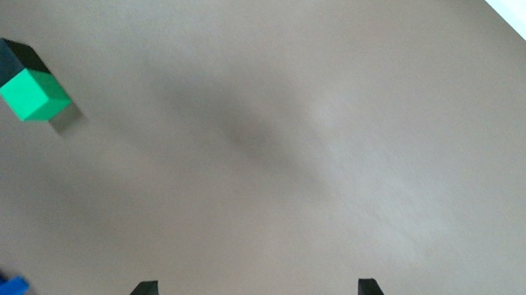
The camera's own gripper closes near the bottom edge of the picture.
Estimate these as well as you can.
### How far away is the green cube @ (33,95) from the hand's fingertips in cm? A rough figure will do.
29 cm

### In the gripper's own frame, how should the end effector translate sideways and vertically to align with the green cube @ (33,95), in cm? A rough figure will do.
22 cm to the left, then 11 cm up

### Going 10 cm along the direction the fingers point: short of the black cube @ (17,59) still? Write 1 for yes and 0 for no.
1

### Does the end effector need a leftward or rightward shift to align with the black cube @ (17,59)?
left

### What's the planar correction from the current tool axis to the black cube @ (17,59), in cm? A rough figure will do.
23 cm to the left, then 14 cm up

